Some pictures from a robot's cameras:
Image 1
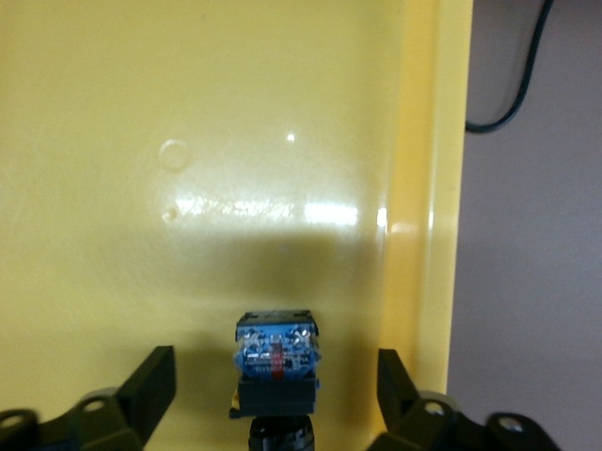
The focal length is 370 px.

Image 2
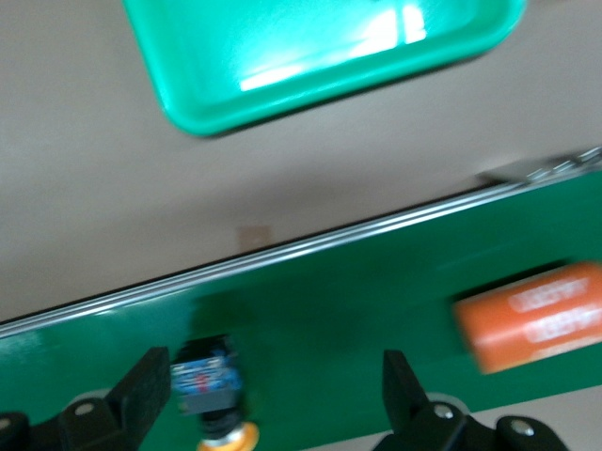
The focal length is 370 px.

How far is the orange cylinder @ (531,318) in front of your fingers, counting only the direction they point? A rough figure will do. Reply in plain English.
Estimated 46mm.
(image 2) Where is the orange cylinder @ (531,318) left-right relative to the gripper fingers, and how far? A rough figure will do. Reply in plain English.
That's 145mm to the right.
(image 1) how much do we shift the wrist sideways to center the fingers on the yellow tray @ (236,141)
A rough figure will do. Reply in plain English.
Just about 22mm to the left.
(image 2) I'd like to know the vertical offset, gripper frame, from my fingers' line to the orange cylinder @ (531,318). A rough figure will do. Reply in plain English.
About 1mm up.
